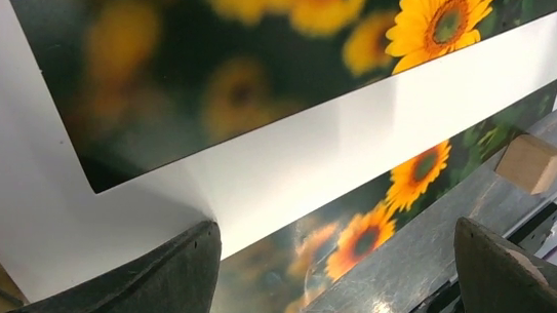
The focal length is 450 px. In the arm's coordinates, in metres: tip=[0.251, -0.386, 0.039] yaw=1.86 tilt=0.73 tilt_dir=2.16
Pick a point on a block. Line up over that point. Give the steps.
Block: pixel (533, 160)
Where the gripper would land: (286, 189)
Offset right in the image: about 0.177 m
Offset up in the image: about -0.065 m (measured parallel to the ground, though from here the point appears above the landing spot)
Image right, in the arm's axes = (cos(yaw), sin(yaw)) = (cos(1.86), sin(1.86)) = (-0.285, 0.958)
Image up, in the arm's axes = (-sin(yaw), cos(yaw)) = (-0.958, -0.285)
Move = offset right * image right + offset up * image up = 0.177 * (-0.285, 0.958) + (-0.065) * (-0.958, -0.285) = (0.012, 0.188) m
Goal = tip + move = (0.251, -0.386) + (0.012, 0.188) = (0.263, -0.198) m
Distance to move = sqrt(0.012^2 + 0.188^2) = 0.188 m
Lined up before moving (within 0.02 m)? 0.188 >= 0.02, so no
